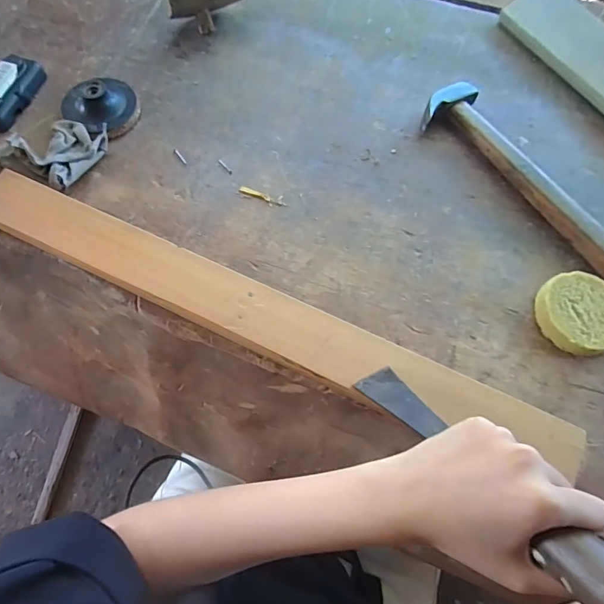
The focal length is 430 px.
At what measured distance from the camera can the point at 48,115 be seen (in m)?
0.496

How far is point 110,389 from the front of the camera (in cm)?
49.4

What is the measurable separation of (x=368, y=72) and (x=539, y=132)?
212 millimetres

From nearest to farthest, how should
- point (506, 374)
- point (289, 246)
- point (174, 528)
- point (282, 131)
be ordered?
point (174, 528), point (506, 374), point (289, 246), point (282, 131)

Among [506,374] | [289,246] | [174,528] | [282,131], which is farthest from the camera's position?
[282,131]

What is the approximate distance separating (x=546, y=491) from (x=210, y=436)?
0.360 metres

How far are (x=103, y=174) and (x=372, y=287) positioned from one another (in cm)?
31.8

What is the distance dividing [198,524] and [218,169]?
1.178 feet

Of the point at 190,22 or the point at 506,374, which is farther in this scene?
the point at 190,22

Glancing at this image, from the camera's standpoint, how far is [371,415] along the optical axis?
0.393 metres

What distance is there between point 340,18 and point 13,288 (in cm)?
52.8

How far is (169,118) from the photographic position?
0.505 meters

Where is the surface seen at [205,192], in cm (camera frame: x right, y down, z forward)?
(-10.6, -12.0, 46.8)

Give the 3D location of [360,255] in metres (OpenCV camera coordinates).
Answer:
(0.059, -0.047, 0.446)

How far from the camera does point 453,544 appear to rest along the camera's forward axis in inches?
9.26

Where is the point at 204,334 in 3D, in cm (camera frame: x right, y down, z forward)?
(-9.4, 3.2, 40.5)

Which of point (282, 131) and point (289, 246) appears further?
point (282, 131)

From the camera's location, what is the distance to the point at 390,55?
554mm

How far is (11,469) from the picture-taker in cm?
96.9

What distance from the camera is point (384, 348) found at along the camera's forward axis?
1.234ft

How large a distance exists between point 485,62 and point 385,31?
5.18 inches

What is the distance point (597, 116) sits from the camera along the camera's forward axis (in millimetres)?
534

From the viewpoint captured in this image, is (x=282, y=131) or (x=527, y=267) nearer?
(x=527, y=267)
